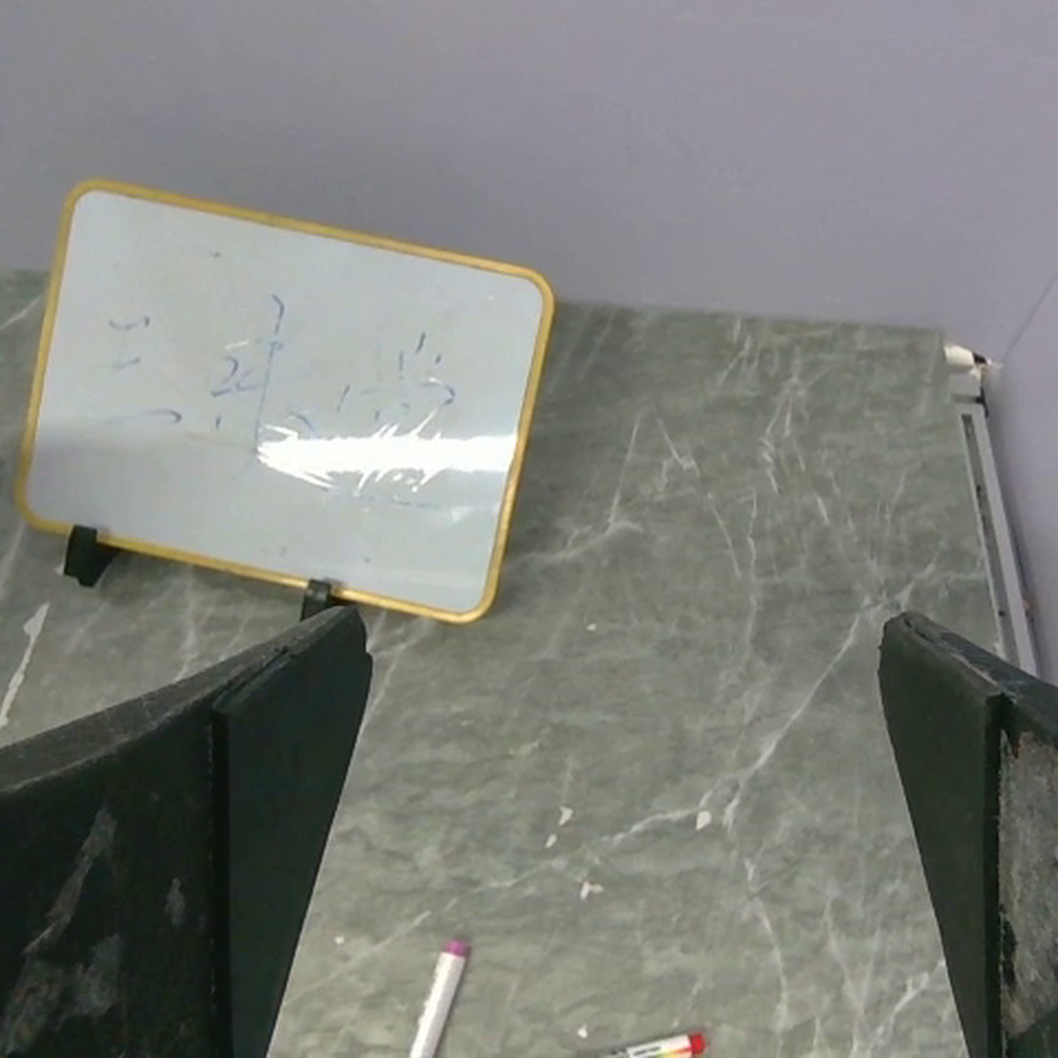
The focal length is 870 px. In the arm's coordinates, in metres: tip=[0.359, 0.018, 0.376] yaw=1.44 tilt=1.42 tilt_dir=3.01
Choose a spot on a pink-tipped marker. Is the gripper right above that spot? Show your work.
Pink-tipped marker: at (455, 953)
Spot straight below the gripper: (607, 901)
Error right in the image ≈ -0.076 m
Error up in the image ≈ -0.027 m
Image right, in the arm's axes = (cos(yaw), sin(yaw)) = (cos(1.44), sin(1.44)) = (0.130, 0.991)
Image up, in the arm's axes = (-sin(yaw), cos(yaw)) = (-0.991, 0.130)
Move = error right · image right + error up · image up = -0.076 · (0.130, 0.991) + (-0.027) · (-0.991, 0.130) = (0.017, -0.079) m
New position = tip + move = (0.359, 0.018) + (0.017, -0.079) = (0.376, -0.061) m
Distance to move = √(0.017² + (-0.079)²) = 0.081 m
Lined up (within 0.02 m)? 0.081 ≥ 0.02, so no
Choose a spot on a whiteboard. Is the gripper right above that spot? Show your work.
Whiteboard: at (289, 402)
Spot straight below the gripper: (607, 901)
Error right in the image ≈ -0.199 m
Error up in the image ≈ 0.259 m
Image right, in the arm's axes = (cos(yaw), sin(yaw)) = (cos(1.44), sin(1.44)) = (0.130, 0.991)
Image up, in the arm's axes = (-sin(yaw), cos(yaw)) = (-0.991, 0.130)
Move = error right · image right + error up · image up = -0.199 · (0.130, 0.991) + 0.259 · (-0.991, 0.130) = (-0.283, -0.164) m
New position = tip + move = (0.359, 0.018) + (-0.283, -0.164) = (0.076, -0.146) m
Distance to move = √((-0.283)² + (-0.164)²) = 0.327 m
Lined up (within 0.02 m)? 0.327 ≥ 0.02, so no
